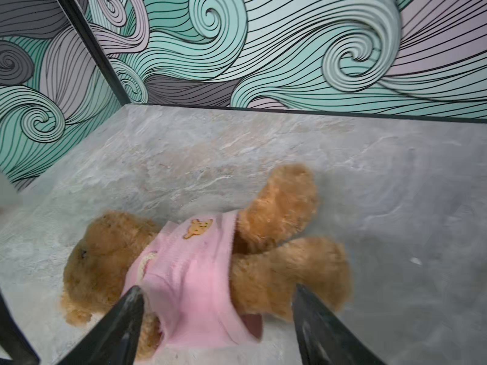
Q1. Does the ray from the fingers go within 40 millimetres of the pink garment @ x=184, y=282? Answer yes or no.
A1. No.

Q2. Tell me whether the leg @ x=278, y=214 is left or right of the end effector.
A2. Right.

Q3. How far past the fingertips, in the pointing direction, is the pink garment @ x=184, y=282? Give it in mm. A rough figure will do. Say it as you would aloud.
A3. Sixty-three millimetres.

